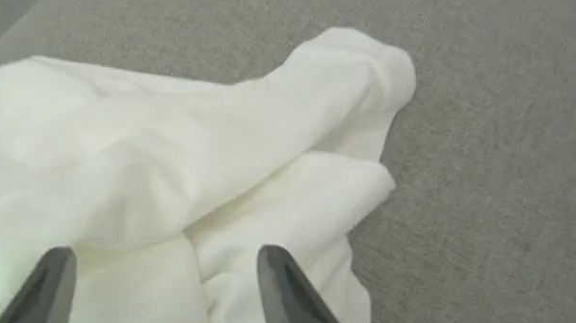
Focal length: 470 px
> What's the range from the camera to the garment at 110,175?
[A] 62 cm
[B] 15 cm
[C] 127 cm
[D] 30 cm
B
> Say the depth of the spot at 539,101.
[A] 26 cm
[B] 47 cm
A
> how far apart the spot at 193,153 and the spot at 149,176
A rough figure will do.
2 cm.
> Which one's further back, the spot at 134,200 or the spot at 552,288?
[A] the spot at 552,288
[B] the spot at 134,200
A
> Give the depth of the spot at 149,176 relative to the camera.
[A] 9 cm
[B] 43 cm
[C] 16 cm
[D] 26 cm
C
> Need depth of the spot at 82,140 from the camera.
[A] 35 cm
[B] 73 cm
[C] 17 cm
C
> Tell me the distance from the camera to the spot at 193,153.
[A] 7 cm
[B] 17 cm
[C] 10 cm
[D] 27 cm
B
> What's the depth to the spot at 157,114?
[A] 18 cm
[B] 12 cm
A
